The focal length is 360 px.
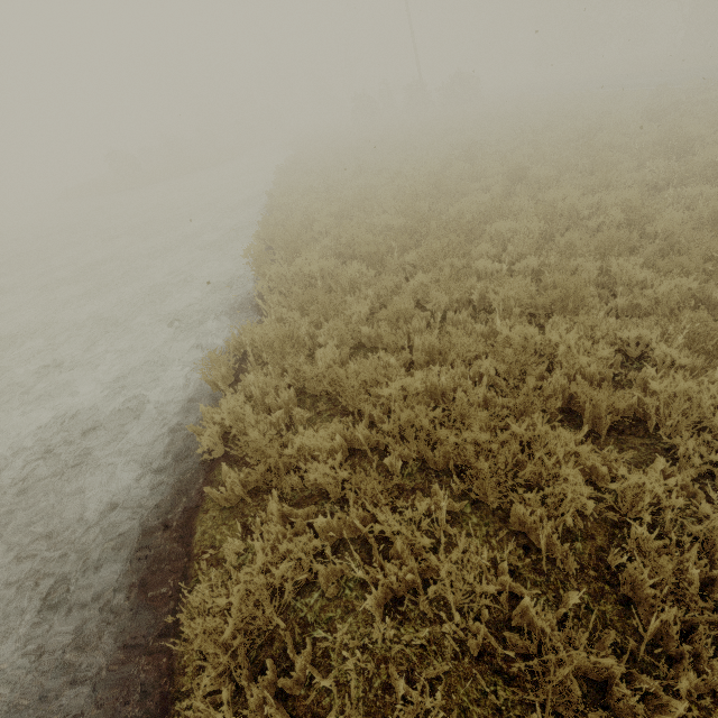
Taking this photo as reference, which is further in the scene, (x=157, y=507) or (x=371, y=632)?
(x=157, y=507)

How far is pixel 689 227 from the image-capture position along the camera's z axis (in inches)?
211

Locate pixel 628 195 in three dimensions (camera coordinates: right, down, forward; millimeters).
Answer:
(4988, -3018, 6637)

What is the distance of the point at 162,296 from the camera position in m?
8.91

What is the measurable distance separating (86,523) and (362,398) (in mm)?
3217

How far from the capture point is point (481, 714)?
210 cm

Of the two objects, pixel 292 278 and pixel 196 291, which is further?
pixel 196 291

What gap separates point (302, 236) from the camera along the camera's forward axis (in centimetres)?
874

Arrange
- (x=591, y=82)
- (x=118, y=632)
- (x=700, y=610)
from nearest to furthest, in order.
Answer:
(x=700, y=610) < (x=118, y=632) < (x=591, y=82)

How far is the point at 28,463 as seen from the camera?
4746 millimetres

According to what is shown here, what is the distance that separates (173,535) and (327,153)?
73.2ft

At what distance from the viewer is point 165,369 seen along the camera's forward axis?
6082 mm

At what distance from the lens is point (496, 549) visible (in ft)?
9.16

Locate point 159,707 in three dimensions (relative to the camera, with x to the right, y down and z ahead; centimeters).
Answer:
(-134, 234, 241)

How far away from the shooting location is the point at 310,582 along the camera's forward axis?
2842 millimetres

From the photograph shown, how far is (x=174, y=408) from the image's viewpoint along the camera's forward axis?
511cm

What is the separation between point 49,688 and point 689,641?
14.4 ft

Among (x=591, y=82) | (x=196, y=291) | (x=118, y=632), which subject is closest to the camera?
(x=118, y=632)

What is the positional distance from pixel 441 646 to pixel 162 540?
8.64 feet

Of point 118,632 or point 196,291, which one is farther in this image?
point 196,291

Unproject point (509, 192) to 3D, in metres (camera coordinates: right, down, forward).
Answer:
(3.97, -4.38, 9.44)
